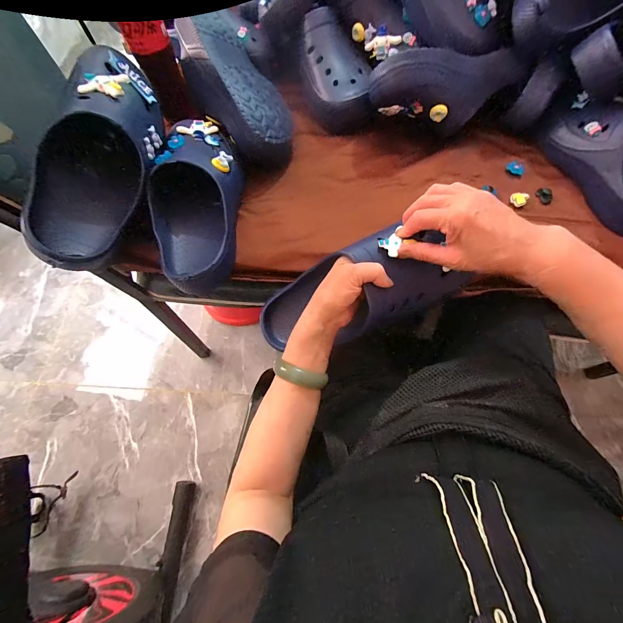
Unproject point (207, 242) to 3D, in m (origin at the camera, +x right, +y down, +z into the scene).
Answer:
(-0.160, -0.107, 0.455)

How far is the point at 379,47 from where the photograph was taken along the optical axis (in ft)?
1.644

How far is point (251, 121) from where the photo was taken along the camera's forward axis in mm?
421

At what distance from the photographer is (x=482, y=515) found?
197 millimetres

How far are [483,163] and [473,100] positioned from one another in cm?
9.1

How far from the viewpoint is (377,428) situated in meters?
0.309

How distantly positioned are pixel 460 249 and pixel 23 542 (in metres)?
0.657

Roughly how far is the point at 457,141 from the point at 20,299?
1.494 m

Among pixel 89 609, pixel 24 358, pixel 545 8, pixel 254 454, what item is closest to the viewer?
pixel 254 454

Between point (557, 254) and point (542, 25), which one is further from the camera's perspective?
point (542, 25)

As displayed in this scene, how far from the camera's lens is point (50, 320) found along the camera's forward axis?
1.081 m

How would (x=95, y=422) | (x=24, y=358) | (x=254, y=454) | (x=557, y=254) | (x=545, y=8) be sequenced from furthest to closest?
1. (x=24, y=358)
2. (x=95, y=422)
3. (x=545, y=8)
4. (x=254, y=454)
5. (x=557, y=254)

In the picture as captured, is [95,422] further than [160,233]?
Yes

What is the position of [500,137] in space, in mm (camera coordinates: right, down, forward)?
(307, -282, 477)

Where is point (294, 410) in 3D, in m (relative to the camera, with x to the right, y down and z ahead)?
(-0.019, 0.109, 0.323)

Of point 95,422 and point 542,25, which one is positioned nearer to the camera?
point 542,25

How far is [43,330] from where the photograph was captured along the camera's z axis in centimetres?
107.0

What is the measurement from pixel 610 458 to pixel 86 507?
1.505 m

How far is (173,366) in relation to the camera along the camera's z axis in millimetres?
975

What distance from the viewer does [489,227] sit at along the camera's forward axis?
262 millimetres

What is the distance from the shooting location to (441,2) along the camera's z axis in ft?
1.398

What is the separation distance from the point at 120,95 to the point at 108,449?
924 mm

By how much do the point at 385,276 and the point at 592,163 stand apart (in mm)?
375
